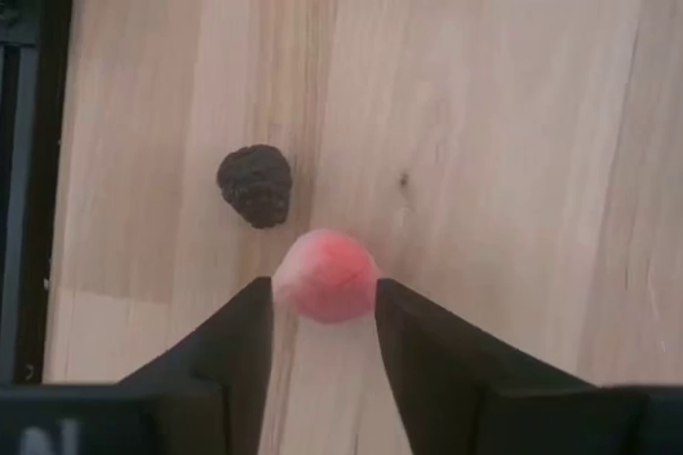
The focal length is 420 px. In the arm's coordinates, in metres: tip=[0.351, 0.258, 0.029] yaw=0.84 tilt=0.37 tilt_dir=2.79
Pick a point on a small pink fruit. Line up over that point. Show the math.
Small pink fruit: pixel (323, 274)
Going straight down, the gripper lands at: (332, 293)
Gap right in the picture ≈ -0.003 m
Gap up in the picture ≈ 0.005 m
Picture right, in the arm's axes = (cos(yaw), sin(yaw)) = (cos(0.84), sin(0.84)) = (0.667, 0.745)
Picture up, in the arm's axes = (-sin(yaw), cos(yaw)) = (-0.745, 0.667)
Move = gap right × picture right + gap up × picture up = -0.003 × (0.667, 0.745) + 0.005 × (-0.745, 0.667) = (-0.006, 0.001) m
Goal = tip + move = (0.351, 0.258) + (-0.006, 0.001) = (0.345, 0.259) m
Distance to move = √((-0.006)² + 0.001²) = 0.006 m
Lined up before the move (within 0.02 m)? 0.006 < 0.02, so yes
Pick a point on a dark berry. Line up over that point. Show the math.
Dark berry: pixel (254, 184)
Going straight down, the gripper lands at: (332, 293)
Gap right in the picture ≈ -0.023 m
Gap up in the picture ≈ 0.032 m
Picture right, in the arm's axes = (cos(yaw), sin(yaw)) = (cos(0.84), sin(0.84)) = (0.667, 0.745)
Picture up, in the arm's axes = (-sin(yaw), cos(yaw)) = (-0.745, 0.667)
Move = gap right × picture right + gap up × picture up = -0.023 × (0.667, 0.745) + 0.032 × (-0.745, 0.667) = (-0.039, 0.004) m
Goal = tip + move = (0.351, 0.258) + (-0.039, 0.004) = (0.312, 0.262) m
Distance to move = √((-0.039)² + 0.004²) = 0.039 m
Lined up before the move (within 0.02 m)? 0.039 ≥ 0.02, so no
